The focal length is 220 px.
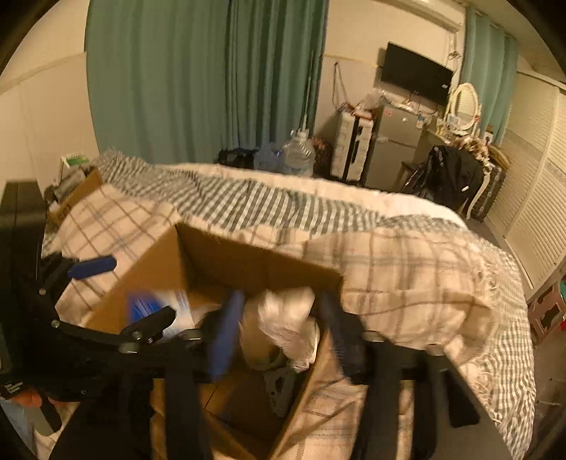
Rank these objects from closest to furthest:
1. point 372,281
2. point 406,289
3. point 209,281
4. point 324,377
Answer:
point 324,377 → point 406,289 → point 372,281 → point 209,281

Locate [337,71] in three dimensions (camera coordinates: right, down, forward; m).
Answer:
(0.514, -1.545, 1.561)

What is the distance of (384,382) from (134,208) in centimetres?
44.7

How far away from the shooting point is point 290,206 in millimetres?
466

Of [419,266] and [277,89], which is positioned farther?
[277,89]

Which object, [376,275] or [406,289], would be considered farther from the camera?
[376,275]

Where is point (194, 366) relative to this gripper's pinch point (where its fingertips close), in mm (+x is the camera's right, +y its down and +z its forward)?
(-33, 11, -64)

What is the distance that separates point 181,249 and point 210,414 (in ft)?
0.71

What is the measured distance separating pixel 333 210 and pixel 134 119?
1.14m

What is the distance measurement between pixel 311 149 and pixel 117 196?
1.49m

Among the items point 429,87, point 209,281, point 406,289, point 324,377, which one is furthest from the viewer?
point 429,87

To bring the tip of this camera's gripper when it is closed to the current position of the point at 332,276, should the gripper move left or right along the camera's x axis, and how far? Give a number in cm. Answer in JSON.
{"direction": "right", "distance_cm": 4.7}

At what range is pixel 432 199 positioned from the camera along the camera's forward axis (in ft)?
3.61

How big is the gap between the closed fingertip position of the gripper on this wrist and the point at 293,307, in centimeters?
6.5

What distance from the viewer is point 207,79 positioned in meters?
1.42

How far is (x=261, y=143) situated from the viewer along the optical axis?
86.79 inches

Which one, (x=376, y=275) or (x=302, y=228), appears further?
(x=302, y=228)

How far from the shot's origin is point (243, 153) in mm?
2144

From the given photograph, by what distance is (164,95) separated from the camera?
39.71 inches

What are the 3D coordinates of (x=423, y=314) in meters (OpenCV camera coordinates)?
(0.169, 0.093, 0.210)

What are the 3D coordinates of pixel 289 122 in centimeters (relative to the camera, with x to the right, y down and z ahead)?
(7.5, -117.9, 203.3)

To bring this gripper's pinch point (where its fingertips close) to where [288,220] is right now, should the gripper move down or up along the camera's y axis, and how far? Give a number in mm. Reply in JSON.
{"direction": "up", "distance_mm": 68}

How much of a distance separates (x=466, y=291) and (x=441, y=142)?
1.89m

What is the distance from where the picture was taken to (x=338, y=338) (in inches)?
3.43

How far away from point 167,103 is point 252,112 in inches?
43.37

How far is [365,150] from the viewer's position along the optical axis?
1.63 metres

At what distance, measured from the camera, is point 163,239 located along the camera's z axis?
9.53 inches
